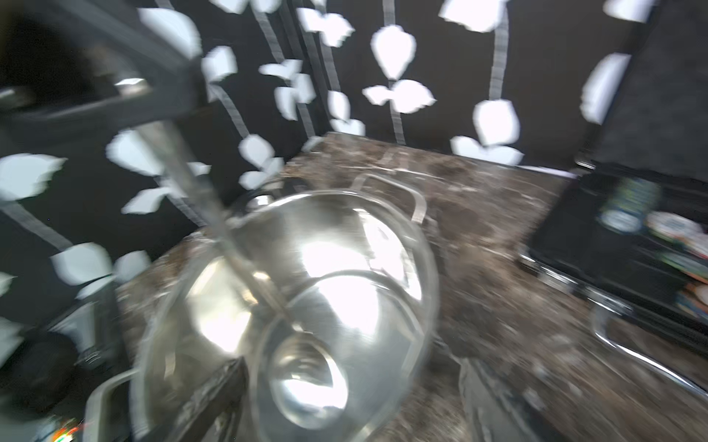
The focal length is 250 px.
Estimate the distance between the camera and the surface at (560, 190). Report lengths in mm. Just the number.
408
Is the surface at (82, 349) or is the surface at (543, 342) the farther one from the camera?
surface at (82, 349)
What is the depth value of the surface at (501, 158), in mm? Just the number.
517
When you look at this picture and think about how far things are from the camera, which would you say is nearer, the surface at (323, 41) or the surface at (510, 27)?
surface at (510, 27)
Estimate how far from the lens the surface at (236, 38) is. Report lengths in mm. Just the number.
610
